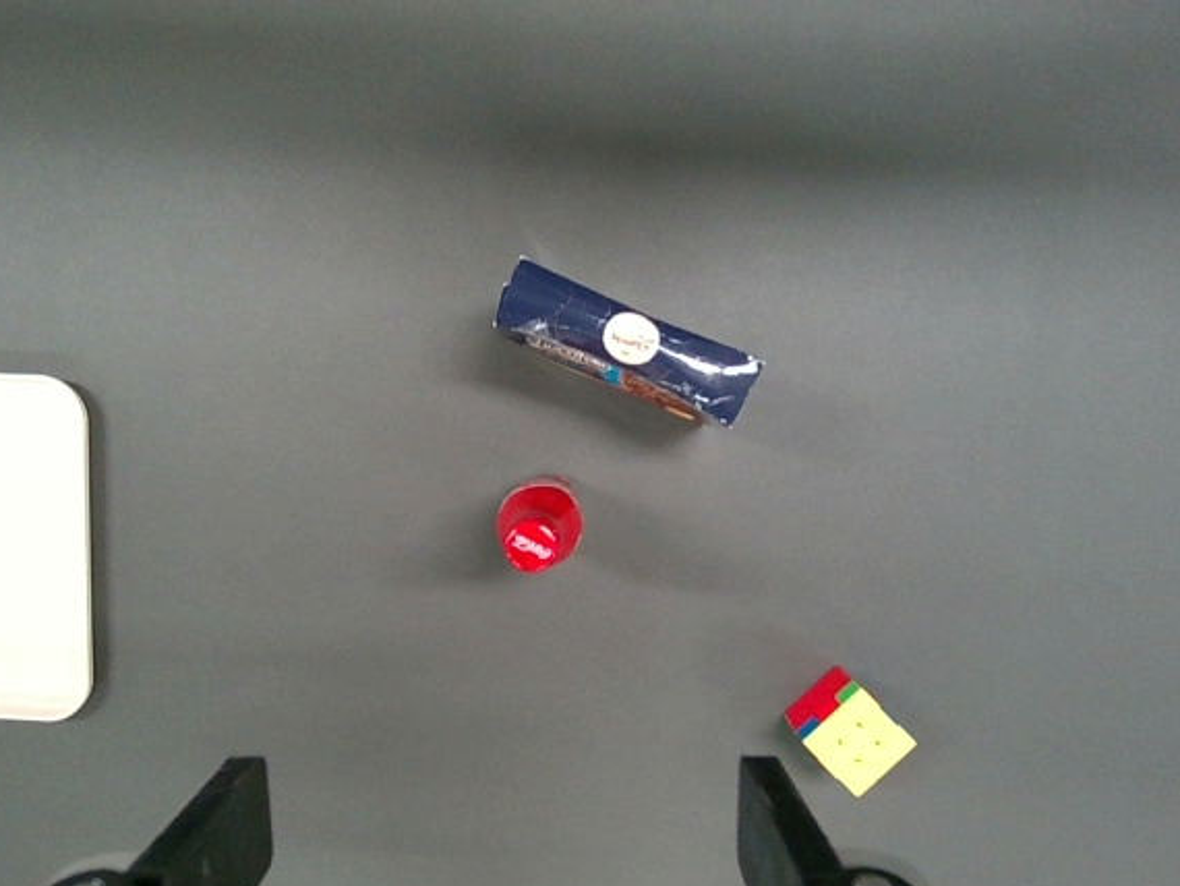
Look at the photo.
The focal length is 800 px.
Relative to the camera, the bottle sits at a depth of 0.415 metres.
The true width of the cube is 0.074 metres.
